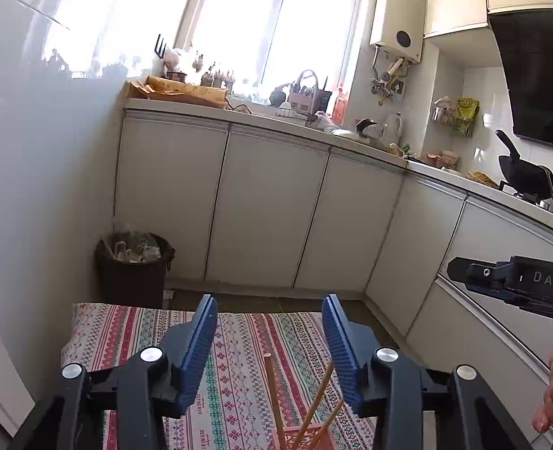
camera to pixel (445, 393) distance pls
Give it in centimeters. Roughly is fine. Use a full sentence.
The distance from the camera to pixel (445, 393) is 6 cm.

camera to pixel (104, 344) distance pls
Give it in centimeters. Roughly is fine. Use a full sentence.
The distance from the camera to pixel (104, 344) is 41 cm.

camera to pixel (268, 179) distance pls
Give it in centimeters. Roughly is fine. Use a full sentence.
The distance from the camera to pixel (268, 179) is 104 cm.

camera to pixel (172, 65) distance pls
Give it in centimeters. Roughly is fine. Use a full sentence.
The distance from the camera to pixel (172, 65) is 124 cm.

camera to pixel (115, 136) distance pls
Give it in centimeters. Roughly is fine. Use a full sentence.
The distance from the camera to pixel (115, 136) is 81 cm.

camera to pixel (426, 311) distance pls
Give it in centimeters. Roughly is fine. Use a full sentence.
The distance from the camera to pixel (426, 311) is 94 cm.

